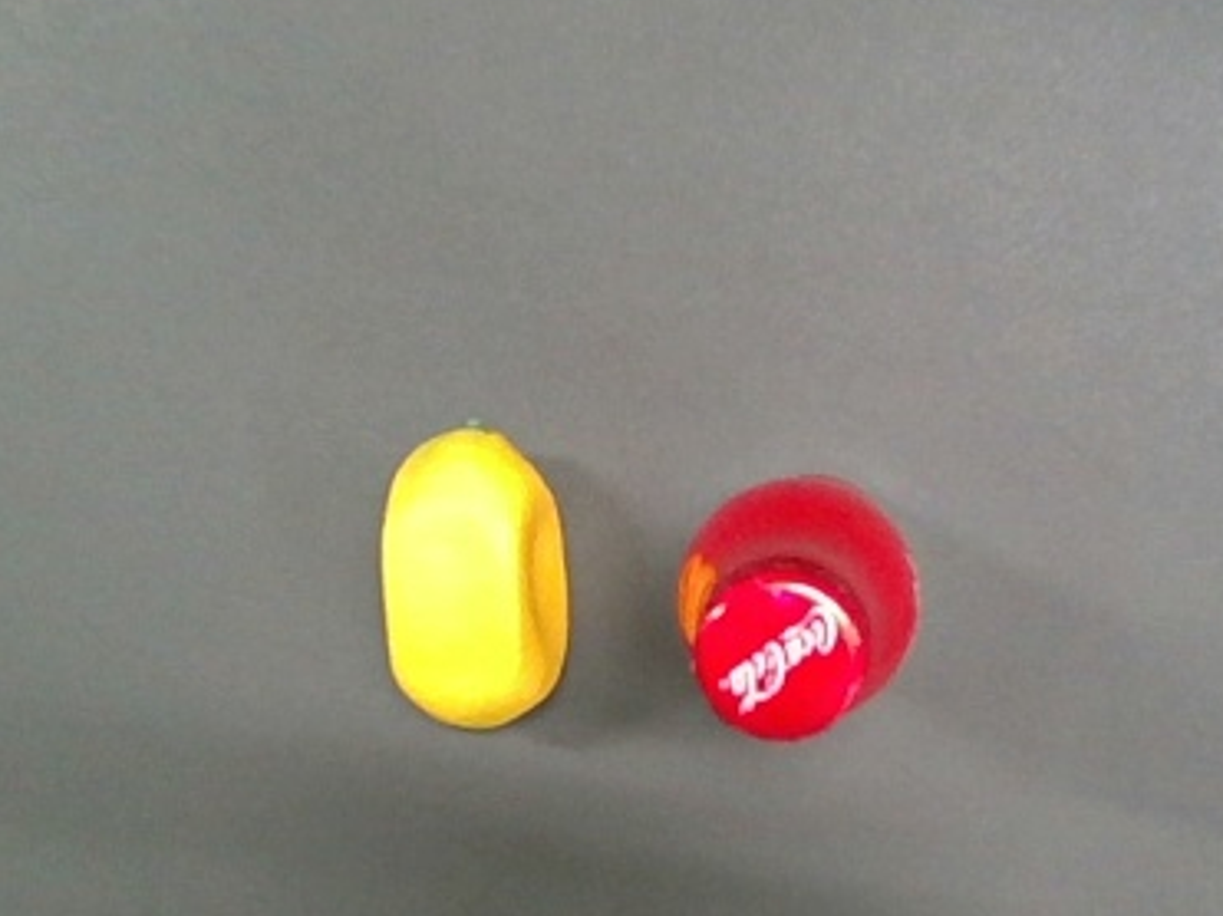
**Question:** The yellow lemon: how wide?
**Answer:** About 4.7 cm.

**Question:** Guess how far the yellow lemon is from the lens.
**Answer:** 32.2 cm.

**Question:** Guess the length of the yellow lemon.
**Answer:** close to 7.8 cm

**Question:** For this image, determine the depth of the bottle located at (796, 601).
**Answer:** 18.3 cm or so.

